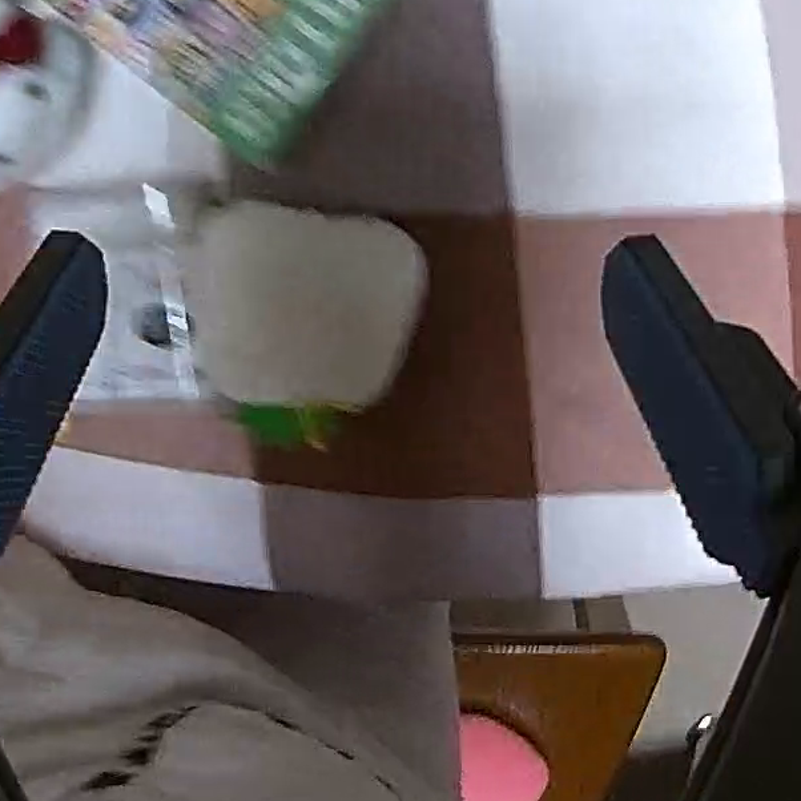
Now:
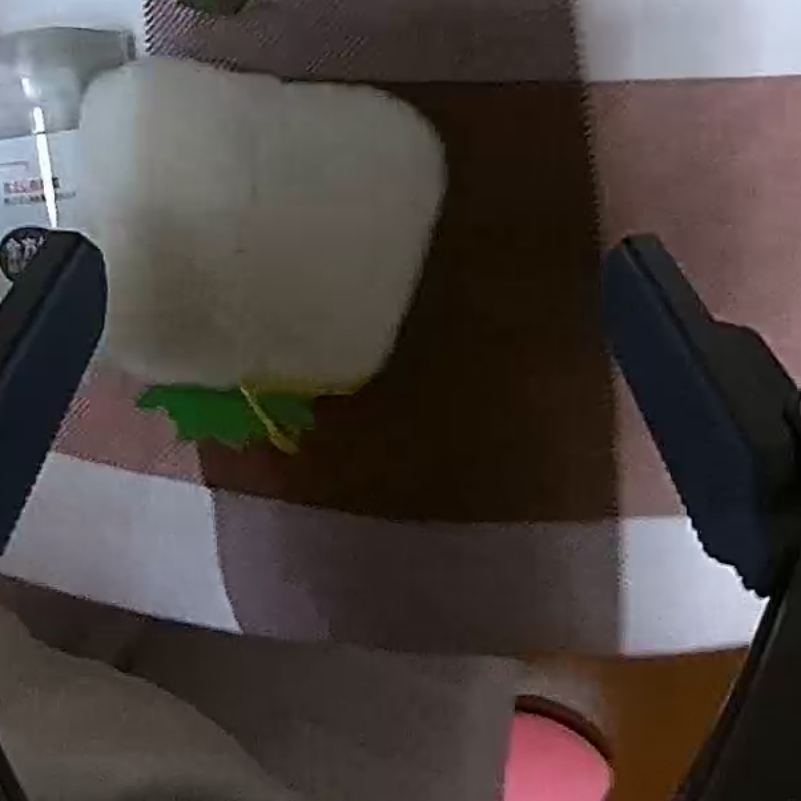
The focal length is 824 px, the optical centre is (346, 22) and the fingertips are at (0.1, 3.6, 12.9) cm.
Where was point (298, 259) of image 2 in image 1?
[341, 330]
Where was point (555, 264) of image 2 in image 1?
[495, 333]
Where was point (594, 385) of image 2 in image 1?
[522, 411]
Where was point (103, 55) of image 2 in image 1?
[206, 195]
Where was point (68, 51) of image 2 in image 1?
[183, 193]
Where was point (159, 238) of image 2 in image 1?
[238, 313]
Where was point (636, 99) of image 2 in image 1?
[548, 228]
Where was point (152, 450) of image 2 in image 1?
[221, 453]
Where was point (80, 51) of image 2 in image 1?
[191, 193]
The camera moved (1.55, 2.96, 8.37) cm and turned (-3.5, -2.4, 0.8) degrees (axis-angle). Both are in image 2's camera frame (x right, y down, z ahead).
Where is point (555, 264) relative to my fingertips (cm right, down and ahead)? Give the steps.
Match in image 1: (495, 333)
Lens distortion: too large to triangulate
Estimated depth ≈ 15.2 cm
Right of the camera ≈ 4.1 cm
Down from the camera ≈ 4.7 cm
Offset = (right, down, depth) - fingertips = (4.1, 4.7, 15.2) - (0.1, 3.6, 12.9) = (4.0, 1.1, 2.3) cm
Would closing now pinch that exact spot? no
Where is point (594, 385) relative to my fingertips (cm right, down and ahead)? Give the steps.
Match in image 1: (522, 411)
Lens distortion: too large to triangulate
Estimated depth ≈ 14.8 cm
Right of the camera ≈ 4.9 cm
Down from the camera ≈ 7.2 cm
Offset = (right, down, depth) - fingertips = (4.9, 7.2, 14.8) - (0.1, 3.6, 12.9) = (4.8, 3.6, 1.9) cm
Would closing now pinch that exact spot? no
